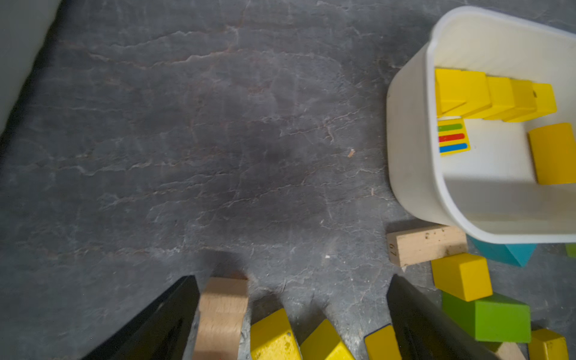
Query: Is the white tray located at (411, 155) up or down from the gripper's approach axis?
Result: Up.
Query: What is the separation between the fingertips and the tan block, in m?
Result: 0.060 m.
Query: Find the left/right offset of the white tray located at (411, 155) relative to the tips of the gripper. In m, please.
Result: Right by 0.093 m.
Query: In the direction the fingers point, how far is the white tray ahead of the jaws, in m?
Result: 0.082 m.
